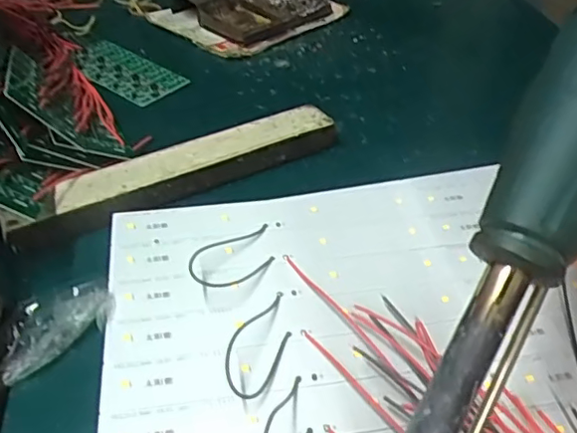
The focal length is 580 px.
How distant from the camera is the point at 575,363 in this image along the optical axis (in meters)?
0.242

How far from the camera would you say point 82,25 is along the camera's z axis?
50.3cm

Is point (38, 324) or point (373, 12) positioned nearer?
point (38, 324)

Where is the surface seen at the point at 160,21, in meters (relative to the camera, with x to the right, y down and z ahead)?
(-0.116, -0.177, 0.523)

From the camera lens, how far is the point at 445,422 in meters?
0.158

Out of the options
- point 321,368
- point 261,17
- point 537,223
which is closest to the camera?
point 537,223

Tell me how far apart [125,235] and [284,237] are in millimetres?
81

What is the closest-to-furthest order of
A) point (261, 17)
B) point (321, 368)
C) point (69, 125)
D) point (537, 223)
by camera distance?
point (537, 223) → point (321, 368) → point (69, 125) → point (261, 17)

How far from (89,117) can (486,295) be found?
10.98 inches

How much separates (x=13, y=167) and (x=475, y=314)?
0.774 feet

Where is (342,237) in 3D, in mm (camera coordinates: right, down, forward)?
(28, 11, 301)

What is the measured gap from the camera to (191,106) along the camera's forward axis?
41.8cm

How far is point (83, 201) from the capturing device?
0.987 ft

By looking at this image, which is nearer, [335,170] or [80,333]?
[80,333]

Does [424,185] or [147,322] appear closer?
[147,322]

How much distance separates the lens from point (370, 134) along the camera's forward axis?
39.3 cm

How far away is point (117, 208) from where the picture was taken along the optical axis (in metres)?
0.307

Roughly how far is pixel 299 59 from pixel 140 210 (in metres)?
0.225

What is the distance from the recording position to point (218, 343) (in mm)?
248

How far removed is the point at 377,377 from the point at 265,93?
0.835 ft

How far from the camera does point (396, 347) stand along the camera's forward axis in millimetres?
246

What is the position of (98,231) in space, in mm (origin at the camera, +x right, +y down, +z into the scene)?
(-101, 8, 308)

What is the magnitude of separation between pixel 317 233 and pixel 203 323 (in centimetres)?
7.9
